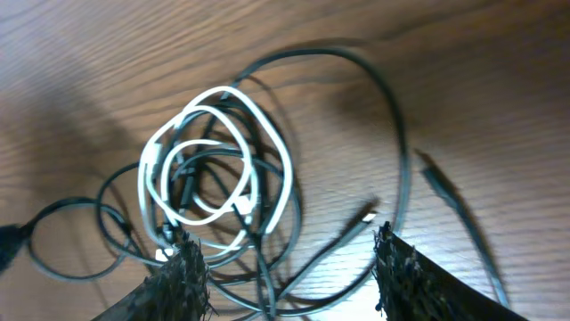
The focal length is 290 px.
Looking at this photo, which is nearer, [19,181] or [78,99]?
[78,99]

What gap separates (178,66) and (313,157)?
140 mm

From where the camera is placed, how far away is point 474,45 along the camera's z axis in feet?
0.510

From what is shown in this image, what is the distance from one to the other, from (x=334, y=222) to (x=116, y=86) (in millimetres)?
237

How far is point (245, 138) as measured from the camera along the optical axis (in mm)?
216

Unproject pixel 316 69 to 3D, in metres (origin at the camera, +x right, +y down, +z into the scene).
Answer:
(0.023, -0.059, 0.192)

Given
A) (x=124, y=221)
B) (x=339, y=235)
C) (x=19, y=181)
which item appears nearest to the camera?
(x=339, y=235)

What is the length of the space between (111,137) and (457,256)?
0.978 ft

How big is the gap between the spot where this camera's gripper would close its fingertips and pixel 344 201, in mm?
101

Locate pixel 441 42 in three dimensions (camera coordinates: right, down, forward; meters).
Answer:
(0.090, -0.066, 0.162)

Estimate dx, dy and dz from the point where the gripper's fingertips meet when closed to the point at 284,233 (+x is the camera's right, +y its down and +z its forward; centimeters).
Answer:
(0.2, 1.8, 11.0)

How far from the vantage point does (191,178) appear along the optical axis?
0.750 ft

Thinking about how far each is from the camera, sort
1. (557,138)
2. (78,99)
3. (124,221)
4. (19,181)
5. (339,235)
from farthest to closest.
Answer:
1. (19,181)
2. (78,99)
3. (124,221)
4. (339,235)
5. (557,138)

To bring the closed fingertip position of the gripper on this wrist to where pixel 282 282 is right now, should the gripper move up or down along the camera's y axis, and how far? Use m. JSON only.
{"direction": "down", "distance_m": 0.053}

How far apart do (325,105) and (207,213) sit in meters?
0.125

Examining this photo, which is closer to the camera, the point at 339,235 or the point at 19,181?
the point at 339,235

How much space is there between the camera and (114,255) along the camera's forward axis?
28.0 cm

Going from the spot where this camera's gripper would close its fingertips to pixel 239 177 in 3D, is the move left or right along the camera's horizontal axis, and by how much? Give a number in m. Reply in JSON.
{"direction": "left", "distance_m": 0.032}

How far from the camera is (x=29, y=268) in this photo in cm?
34.4

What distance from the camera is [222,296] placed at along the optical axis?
0.749ft

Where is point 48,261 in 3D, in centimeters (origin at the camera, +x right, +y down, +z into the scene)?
(-26.8, 11.7, 32.7)

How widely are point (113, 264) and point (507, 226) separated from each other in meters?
0.318

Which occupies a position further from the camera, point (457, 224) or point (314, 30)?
point (314, 30)

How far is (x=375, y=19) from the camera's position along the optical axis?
0.176m

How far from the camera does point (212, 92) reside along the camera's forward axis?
220mm

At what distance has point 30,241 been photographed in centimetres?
34.2

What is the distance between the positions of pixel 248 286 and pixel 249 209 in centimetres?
6.0
